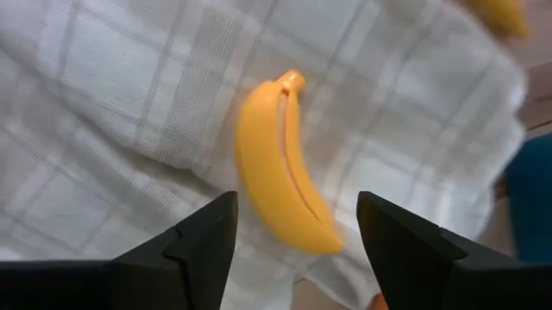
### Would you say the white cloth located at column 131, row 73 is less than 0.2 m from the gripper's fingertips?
yes

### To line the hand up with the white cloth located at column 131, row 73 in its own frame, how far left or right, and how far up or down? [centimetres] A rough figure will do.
left by 8 cm, up by 5 cm

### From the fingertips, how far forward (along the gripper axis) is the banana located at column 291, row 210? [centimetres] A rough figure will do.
2 cm

